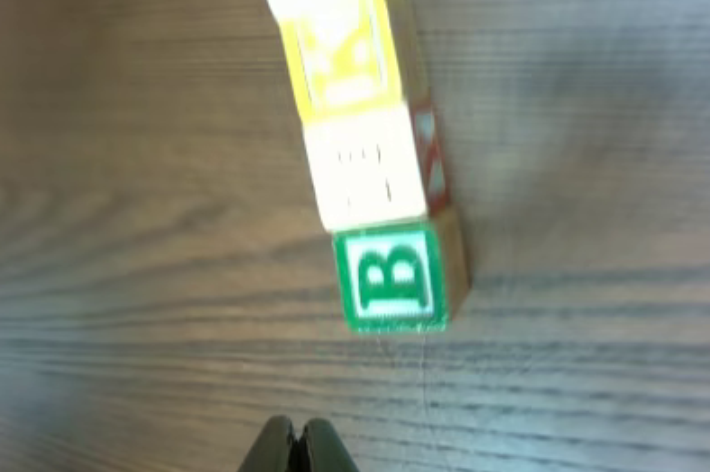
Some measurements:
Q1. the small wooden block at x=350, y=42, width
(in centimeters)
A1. about 3.6 centimeters

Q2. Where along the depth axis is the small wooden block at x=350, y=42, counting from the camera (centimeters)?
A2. about 15.5 centimeters

